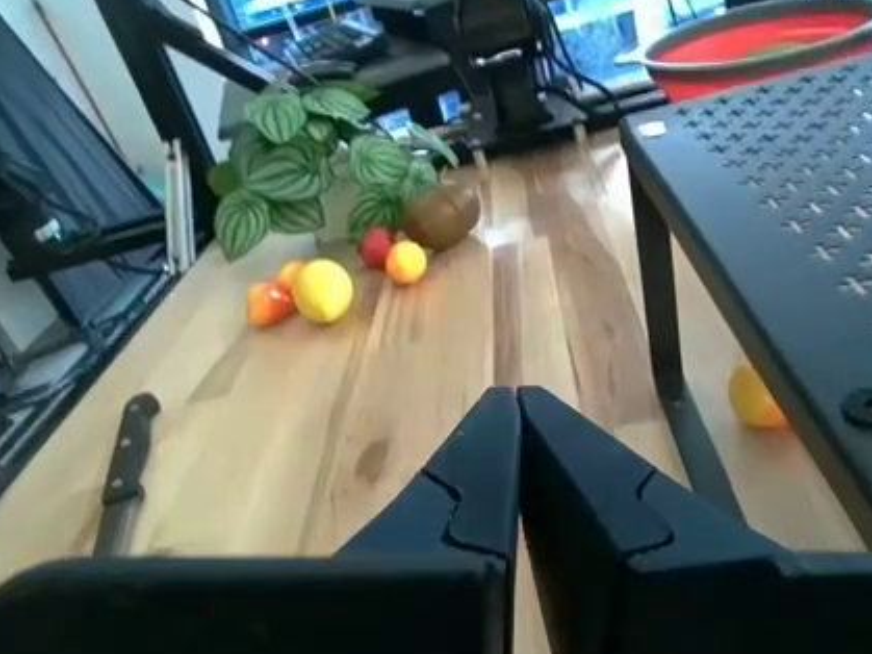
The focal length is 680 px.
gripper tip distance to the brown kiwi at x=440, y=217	45 cm
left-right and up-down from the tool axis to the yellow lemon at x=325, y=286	left by 11 cm, then down by 11 cm
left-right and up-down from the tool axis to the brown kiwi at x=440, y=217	left by 3 cm, then down by 8 cm
